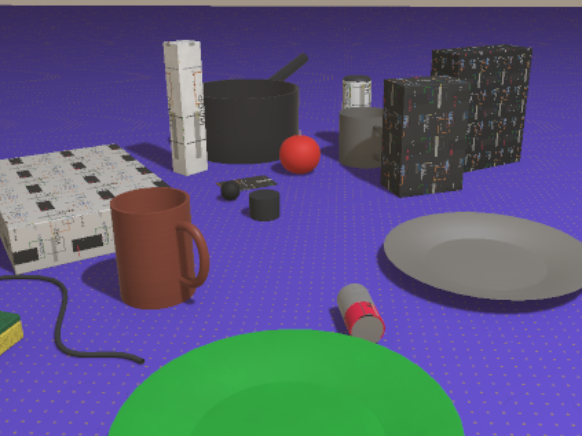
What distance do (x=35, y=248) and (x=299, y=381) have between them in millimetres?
370

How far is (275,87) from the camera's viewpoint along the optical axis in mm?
1240

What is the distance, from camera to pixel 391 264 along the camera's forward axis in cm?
74.4

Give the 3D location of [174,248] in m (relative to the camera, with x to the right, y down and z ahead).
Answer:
(-0.116, 0.030, 0.644)

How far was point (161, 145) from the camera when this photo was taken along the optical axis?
1.238 meters

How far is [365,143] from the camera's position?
1071 millimetres

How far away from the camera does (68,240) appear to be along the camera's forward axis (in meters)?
0.752

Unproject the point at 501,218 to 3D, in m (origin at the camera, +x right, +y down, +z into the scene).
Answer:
(0.273, 0.000, 0.823)

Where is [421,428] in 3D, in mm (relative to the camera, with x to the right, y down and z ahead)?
(95, 153, 468)

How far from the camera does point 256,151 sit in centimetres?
110.9

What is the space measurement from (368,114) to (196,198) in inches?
14.44

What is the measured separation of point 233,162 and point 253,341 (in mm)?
589

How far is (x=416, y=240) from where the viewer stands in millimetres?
781

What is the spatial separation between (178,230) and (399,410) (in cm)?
27.8

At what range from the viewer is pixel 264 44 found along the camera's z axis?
8.882ft

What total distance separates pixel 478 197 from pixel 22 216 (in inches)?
24.41

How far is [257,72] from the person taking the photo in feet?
6.680
